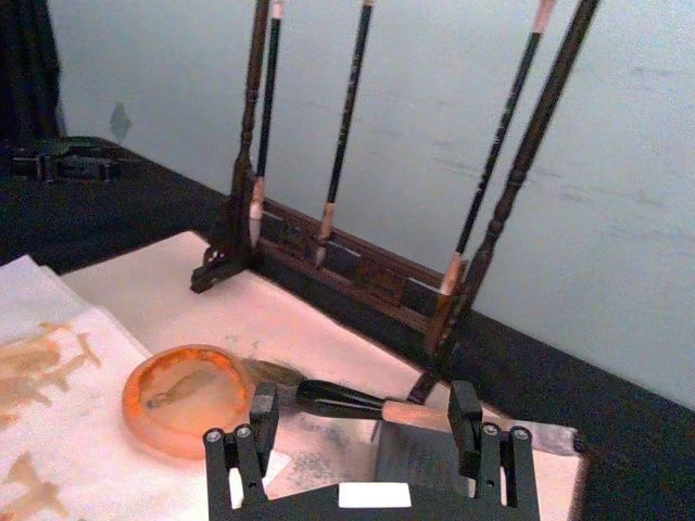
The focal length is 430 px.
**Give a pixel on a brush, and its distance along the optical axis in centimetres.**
(358,403), 30 centimetres

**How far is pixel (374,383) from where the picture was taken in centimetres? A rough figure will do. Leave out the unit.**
39

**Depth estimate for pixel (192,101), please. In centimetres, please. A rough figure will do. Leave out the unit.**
69

